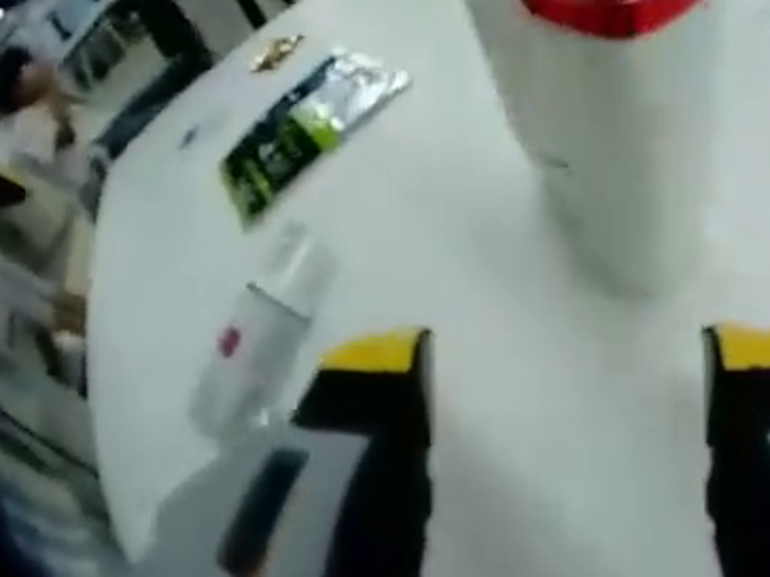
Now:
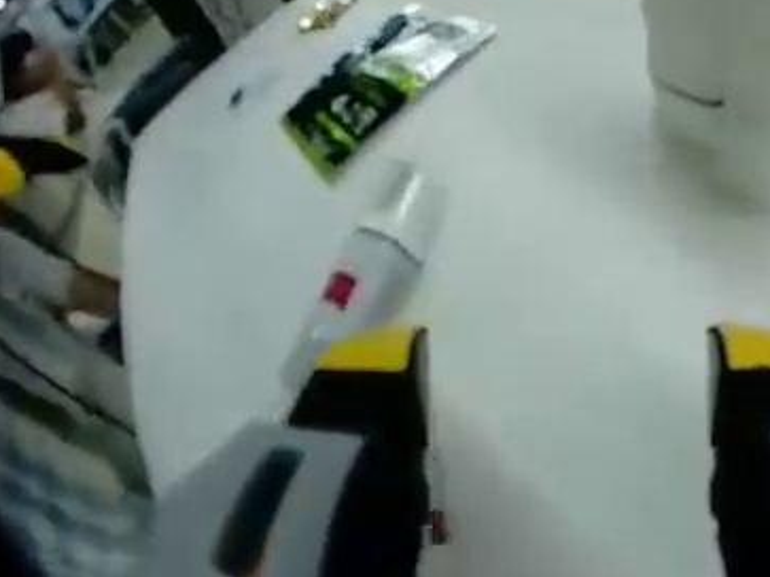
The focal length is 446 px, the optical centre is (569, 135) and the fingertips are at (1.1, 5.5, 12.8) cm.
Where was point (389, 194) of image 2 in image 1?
[279, 257]
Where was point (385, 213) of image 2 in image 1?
[273, 274]
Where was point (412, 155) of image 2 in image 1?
[309, 217]
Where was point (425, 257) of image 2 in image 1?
[313, 311]
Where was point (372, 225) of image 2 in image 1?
[261, 285]
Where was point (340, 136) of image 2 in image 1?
[261, 186]
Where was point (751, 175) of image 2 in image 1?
[612, 250]
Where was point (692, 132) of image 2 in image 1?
[565, 194]
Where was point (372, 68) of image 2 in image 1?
[295, 117]
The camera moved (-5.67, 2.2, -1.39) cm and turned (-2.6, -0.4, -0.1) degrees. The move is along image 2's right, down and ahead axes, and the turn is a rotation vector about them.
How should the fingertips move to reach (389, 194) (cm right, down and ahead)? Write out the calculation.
In image 1: (279, 257)
Lens distortion: too large to triangulate
Estimated depth ≈ 19.9 cm
Right of the camera ≈ -8.6 cm
Down from the camera ≈ 2.8 cm
From the fingertips = (right, down, depth) - fingertips = (-8.6, 2.8, 19.9) - (1.1, 5.5, 12.8) = (-9.7, -2.7, 7.1) cm
Between the fingers? no
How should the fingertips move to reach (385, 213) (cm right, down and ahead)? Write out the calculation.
In image 1: (273, 274)
Lens distortion: too large to triangulate
Estimated depth ≈ 18.8 cm
Right of the camera ≈ -8.4 cm
Down from the camera ≈ 3.6 cm
From the fingertips = (right, down, depth) - fingertips = (-8.4, 3.6, 18.8) - (1.1, 5.5, 12.8) = (-9.5, -1.9, 6.0) cm
Between the fingers? no
